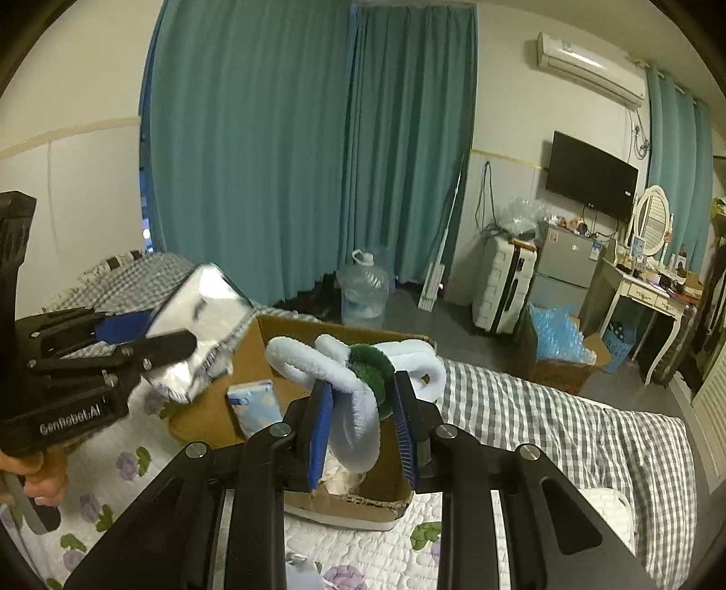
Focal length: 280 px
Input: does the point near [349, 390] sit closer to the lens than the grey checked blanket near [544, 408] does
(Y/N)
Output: Y
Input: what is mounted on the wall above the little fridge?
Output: a flat black tv
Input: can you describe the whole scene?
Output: it's a bedroom with long teal curtains, seen from over a bed with a flowery quilt and checked bedding. two black grippers are working around an open cardboard box, one with a fluffy white and green thing and the other with a silvery packet. at the back there's a suitcase, a small fridge, a wall-mounted tv, an air conditioner and a dressing table with an oval mirror.
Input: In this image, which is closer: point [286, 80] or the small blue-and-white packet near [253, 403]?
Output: small blue-and-white packet near [253, 403]
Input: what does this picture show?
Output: a black gripper holds a fluffy white and green item over an open cardboard box on a bed, with another gripper holding a shiny silver packet at the left.
